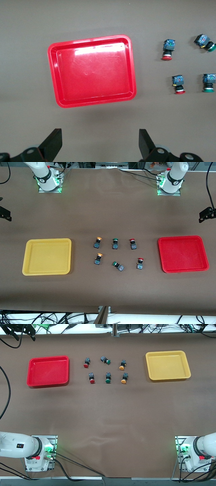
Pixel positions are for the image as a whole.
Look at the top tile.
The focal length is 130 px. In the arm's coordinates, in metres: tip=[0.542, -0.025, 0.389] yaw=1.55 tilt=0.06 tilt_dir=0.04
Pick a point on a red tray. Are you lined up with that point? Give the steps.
Red tray: at (92, 71)
Spot straight below the gripper: (106, 83)
Gap right in the image ≈ -0.055 m
Gap up in the image ≈ 0.051 m
Image right, in the arm's axes = (cos(yaw), sin(yaw)) = (cos(1.55), sin(1.55)) = (0.021, 1.000)
Image up, in the arm's axes = (-sin(yaw), cos(yaw)) = (-1.000, 0.021)
Move = gap right × image right + gap up × image up = -0.055 × (0.021, 1.000) + 0.051 × (-1.000, 0.021) = (-0.052, -0.054) m
New position = tip + move = (0.542, -0.025) + (-0.052, -0.054) = (0.490, -0.079) m
Length of the move = √((-0.052)² + (-0.054)²) = 0.075 m
Lined up (within 0.02 m)? 0.075 ≥ 0.02, so no
